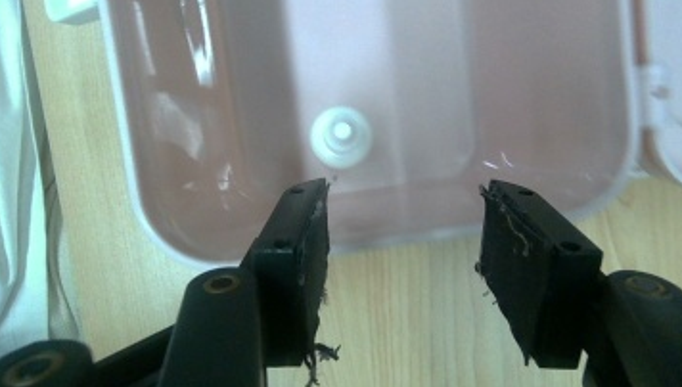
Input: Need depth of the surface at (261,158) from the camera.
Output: 243 mm
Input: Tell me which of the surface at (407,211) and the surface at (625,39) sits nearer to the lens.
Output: The surface at (625,39)
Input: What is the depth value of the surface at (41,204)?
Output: 276 mm
